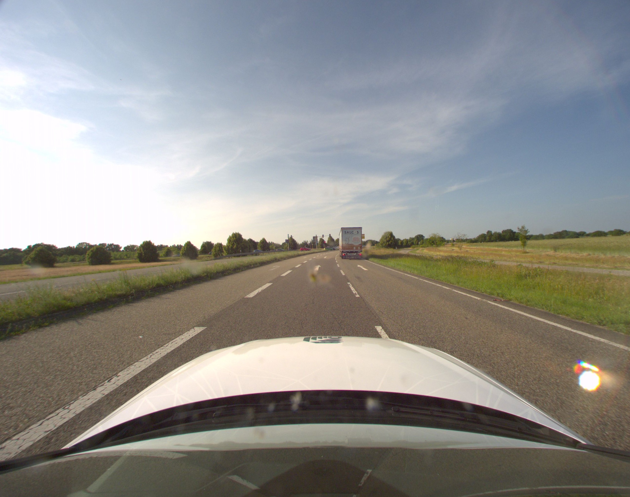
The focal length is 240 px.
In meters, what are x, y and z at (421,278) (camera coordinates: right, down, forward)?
(4.99, 1.50, 11.50)

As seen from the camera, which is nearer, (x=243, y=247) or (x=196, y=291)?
(x=196, y=291)

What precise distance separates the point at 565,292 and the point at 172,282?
13.9m

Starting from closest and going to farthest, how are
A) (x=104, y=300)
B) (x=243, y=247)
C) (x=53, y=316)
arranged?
(x=53, y=316), (x=104, y=300), (x=243, y=247)

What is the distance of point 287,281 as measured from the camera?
10.9 m

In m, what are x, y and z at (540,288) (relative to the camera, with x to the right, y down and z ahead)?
(7.79, 1.45, 8.30)

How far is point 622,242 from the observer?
30632 mm

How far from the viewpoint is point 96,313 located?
5.93 m

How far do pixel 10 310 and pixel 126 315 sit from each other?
2052mm

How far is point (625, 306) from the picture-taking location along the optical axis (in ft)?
16.6

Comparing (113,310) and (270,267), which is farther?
(270,267)

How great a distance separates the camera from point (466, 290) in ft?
26.6

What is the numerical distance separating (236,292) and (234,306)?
214 cm

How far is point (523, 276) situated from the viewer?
995 centimetres

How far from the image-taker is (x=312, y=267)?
1941 cm

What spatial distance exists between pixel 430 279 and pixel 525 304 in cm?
499

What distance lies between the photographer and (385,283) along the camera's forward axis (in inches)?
395

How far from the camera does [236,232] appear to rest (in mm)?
52883

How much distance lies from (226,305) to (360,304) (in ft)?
12.1

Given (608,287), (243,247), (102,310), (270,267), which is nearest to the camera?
(102,310)

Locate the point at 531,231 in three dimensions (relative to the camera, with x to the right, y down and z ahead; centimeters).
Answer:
(3643, -272, 4042)

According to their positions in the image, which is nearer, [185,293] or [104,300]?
[104,300]

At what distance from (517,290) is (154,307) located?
1072cm
